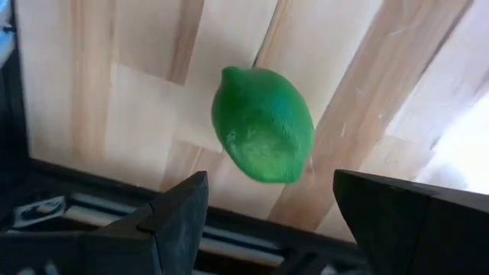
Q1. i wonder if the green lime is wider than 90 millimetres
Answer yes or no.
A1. no

